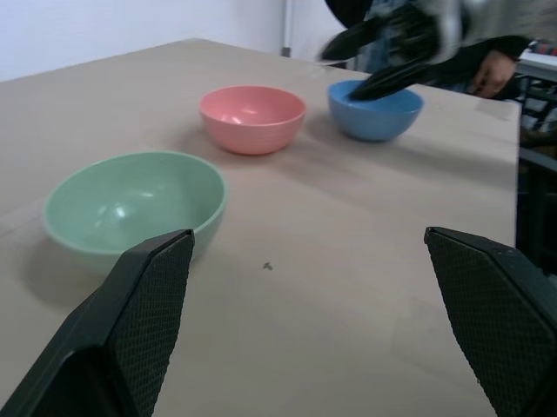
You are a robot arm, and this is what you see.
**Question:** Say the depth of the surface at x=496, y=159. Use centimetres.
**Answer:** Approx. 43.8 centimetres

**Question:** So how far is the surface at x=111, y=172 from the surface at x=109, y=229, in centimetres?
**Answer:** Approx. 5.7 centimetres

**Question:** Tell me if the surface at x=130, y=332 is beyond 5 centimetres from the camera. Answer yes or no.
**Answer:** Yes

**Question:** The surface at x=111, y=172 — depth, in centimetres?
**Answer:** Approx. 31.6 centimetres

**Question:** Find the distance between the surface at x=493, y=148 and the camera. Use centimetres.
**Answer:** Approx. 46.7 centimetres

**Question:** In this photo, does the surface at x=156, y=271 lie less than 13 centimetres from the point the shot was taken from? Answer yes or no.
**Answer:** Yes

